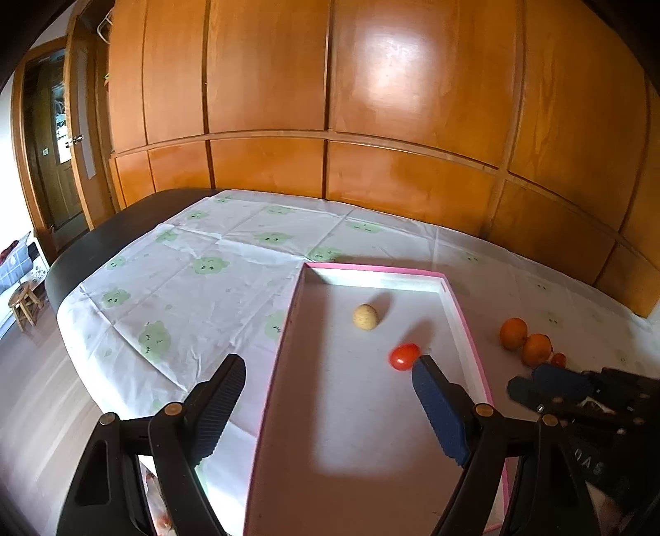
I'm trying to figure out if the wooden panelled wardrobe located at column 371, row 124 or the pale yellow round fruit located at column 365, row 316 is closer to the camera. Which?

the pale yellow round fruit

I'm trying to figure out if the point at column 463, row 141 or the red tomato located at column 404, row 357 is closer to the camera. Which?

the red tomato located at column 404, row 357

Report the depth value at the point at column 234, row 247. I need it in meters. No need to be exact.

~0.40 meters

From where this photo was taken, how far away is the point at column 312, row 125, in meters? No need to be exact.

~0.48 meters

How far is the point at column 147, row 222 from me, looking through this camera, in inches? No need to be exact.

~19 inches

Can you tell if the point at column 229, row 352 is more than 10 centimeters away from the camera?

yes

